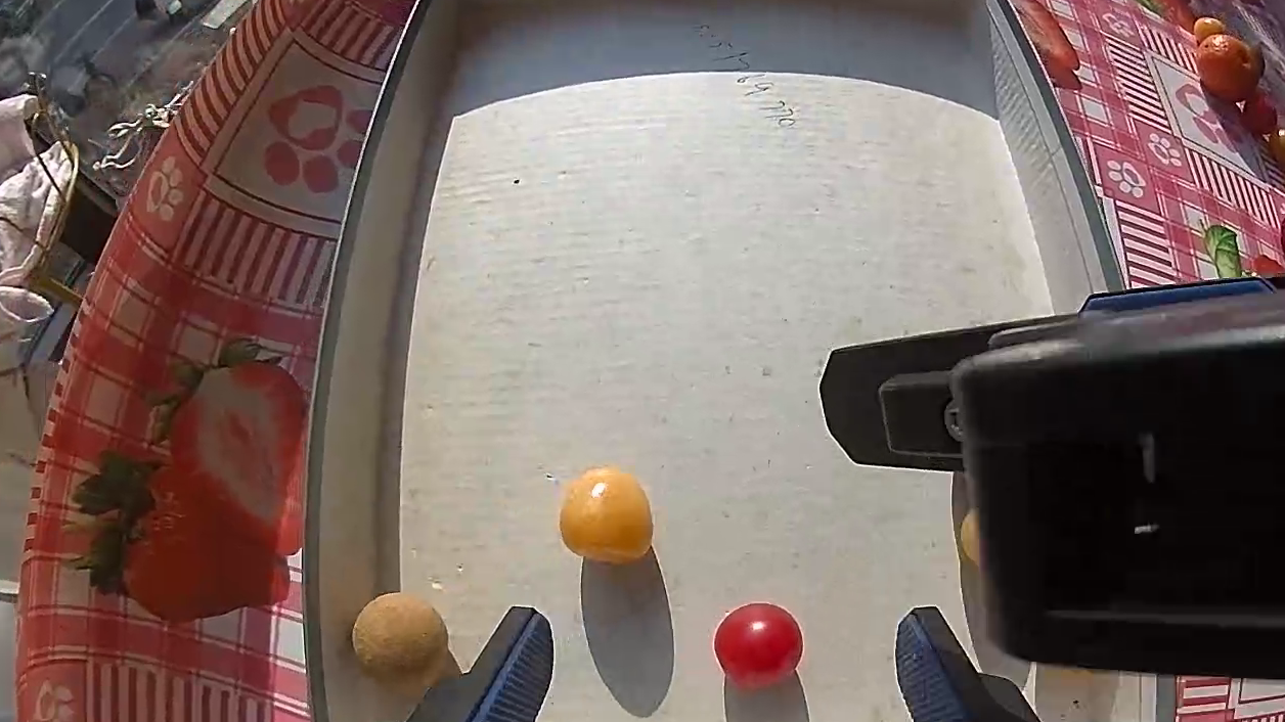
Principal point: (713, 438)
Q1. Could you estimate the x, y, z coordinates of the tan longan relative to the camera? I'd like them in metres, and the axes are x right, y down, z forward.
A1. (-0.077, 0.044, 0.131)

